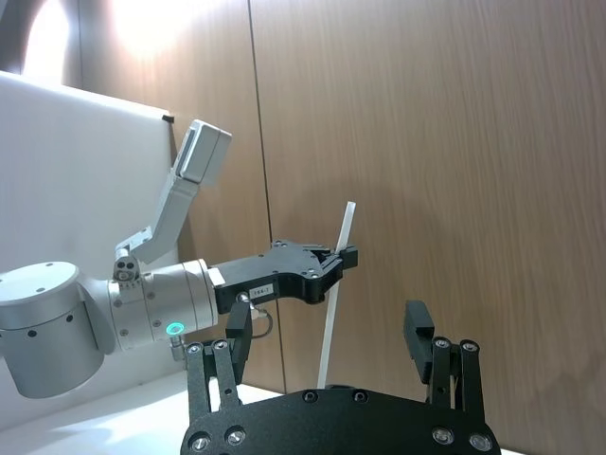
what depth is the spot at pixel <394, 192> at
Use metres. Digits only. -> 0.566
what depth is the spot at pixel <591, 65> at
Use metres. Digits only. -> 0.401
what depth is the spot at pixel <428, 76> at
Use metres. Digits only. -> 0.523
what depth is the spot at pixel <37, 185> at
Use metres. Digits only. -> 0.732
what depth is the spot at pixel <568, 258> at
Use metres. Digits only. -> 0.422
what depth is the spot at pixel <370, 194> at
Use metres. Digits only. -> 0.595
